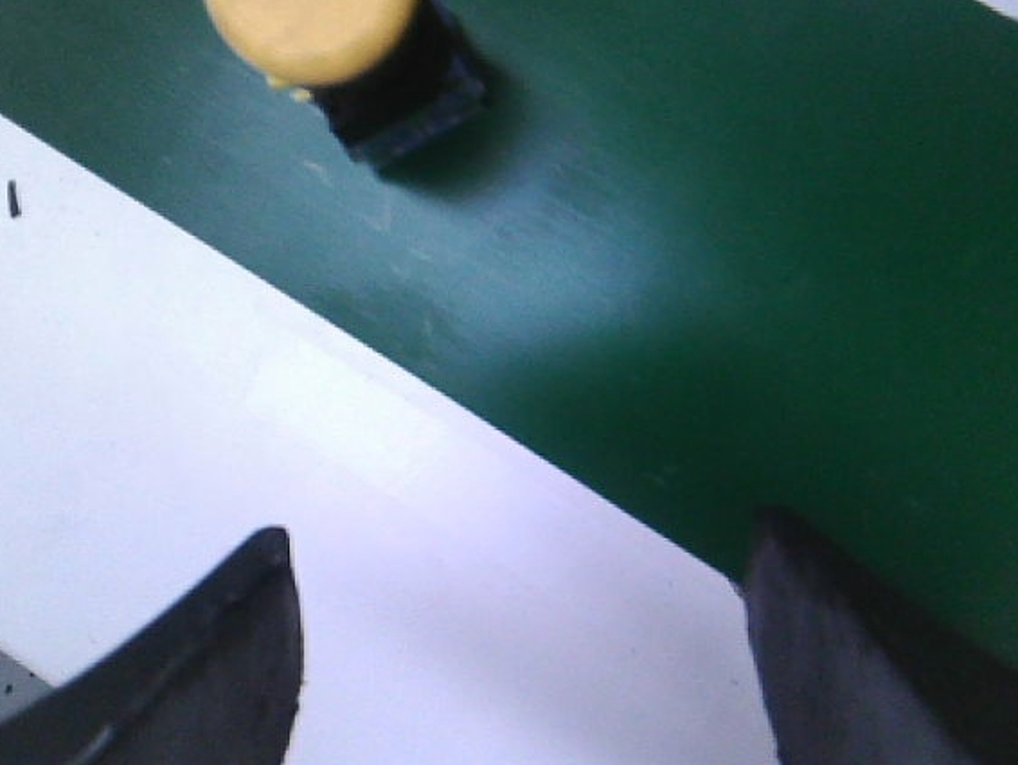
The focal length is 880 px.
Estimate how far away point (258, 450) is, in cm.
30.0
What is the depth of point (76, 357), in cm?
30.3
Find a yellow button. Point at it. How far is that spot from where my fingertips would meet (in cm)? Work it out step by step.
Where the fingertips would meet: at (536, 588), depth ≈ 11.7 cm
Yellow button: at (313, 6), depth ≈ 14.4 cm
Forward = object depth - fingertip depth = 14.4 - 11.7 = 2.7 cm
Right of the fingertips ≈ -3.5 cm
Down from the fingertips ≈ -8.7 cm
Distance = √(forward² + right² + down²) = √(2.7² + (-3.5)² + (-8.7)²) = 9.8 cm
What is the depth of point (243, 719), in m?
0.093
